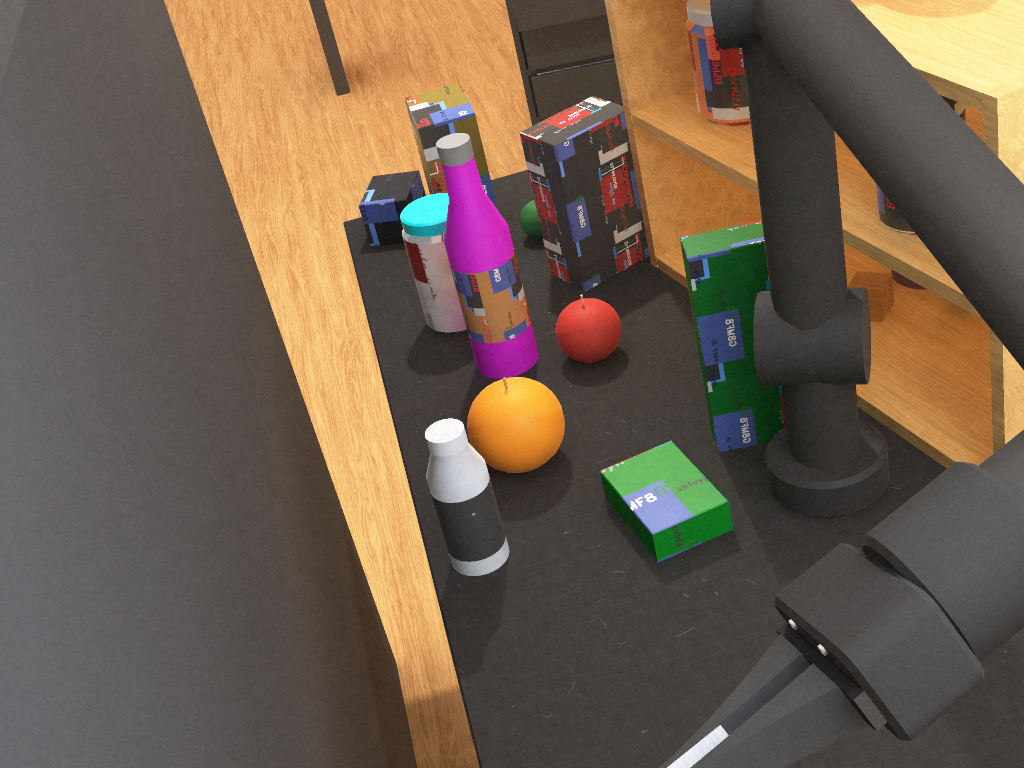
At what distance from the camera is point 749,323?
1115 mm

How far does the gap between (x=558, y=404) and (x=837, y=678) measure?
25.59 inches

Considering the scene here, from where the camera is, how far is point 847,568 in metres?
0.595

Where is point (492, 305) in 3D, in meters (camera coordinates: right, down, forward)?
(-0.018, -0.071, 1.298)

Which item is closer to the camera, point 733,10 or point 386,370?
point 733,10

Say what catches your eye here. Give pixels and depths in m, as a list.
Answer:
- box (666, 501): 1.098 m
- bottle (464, 500): 1.076 m

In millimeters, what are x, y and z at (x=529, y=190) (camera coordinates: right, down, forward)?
(20, -224, 1658)

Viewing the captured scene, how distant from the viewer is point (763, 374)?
1.038 meters

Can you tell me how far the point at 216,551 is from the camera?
872 mm

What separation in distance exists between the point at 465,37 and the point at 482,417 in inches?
125.06

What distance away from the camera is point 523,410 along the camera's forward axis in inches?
46.08

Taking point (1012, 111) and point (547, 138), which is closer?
point (1012, 111)

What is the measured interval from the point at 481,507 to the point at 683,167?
0.487m

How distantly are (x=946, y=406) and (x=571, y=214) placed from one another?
421mm

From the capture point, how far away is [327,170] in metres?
3.592

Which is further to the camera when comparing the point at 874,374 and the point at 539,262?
the point at 539,262

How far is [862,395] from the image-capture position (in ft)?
3.888

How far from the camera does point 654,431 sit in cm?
122.5
